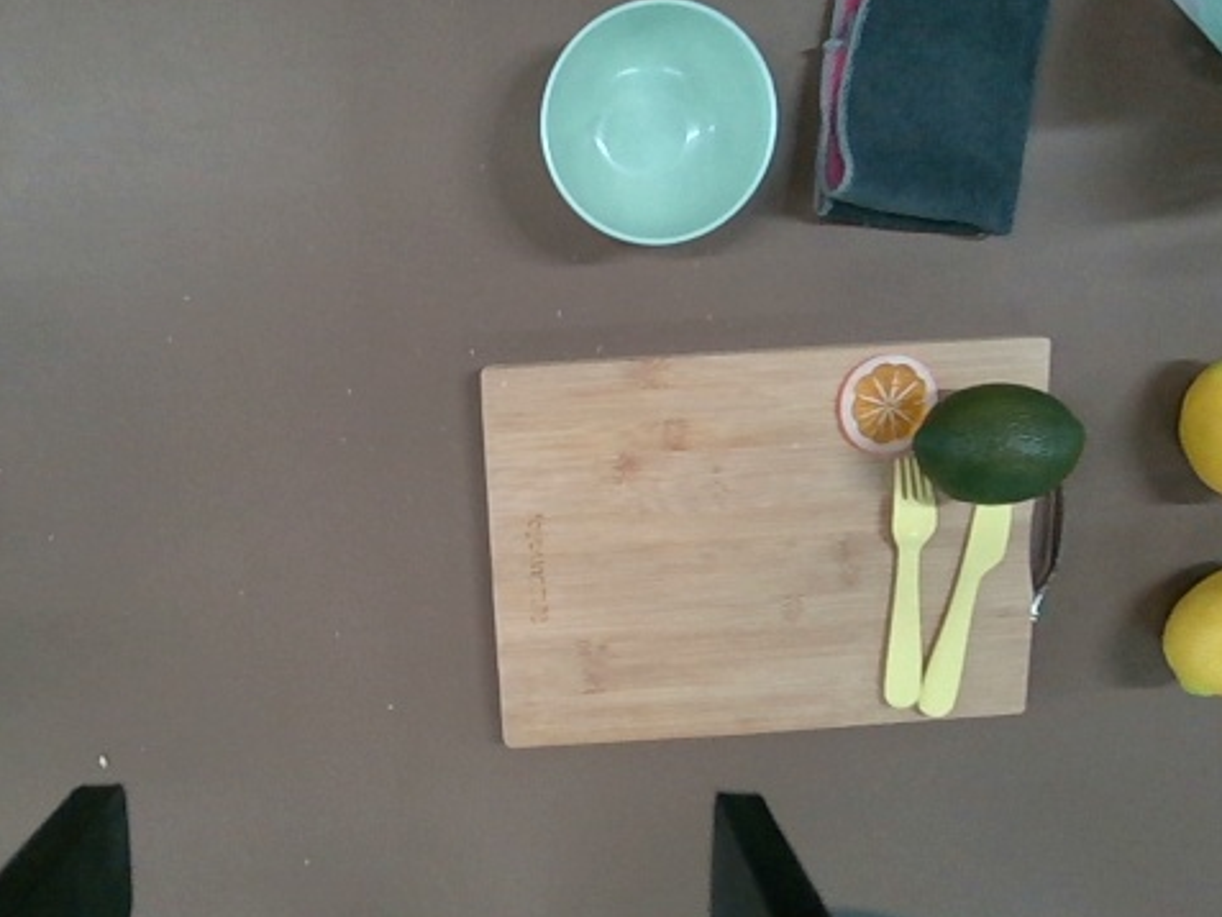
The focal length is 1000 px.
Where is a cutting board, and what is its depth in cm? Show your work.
Location: (762, 544)
Opposite edges: (763, 352), (784, 731)
Apparent span = √((784 − 763)² + (731 − 352)²) = 380 px
True span ≈ 23.9 cm
Distance = focal length × true span ÷ apparent span = 1000 × 23.9 ÷ 380 = 62.9 cm
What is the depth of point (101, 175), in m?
0.555
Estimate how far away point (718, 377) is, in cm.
57.0
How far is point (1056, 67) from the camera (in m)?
0.547
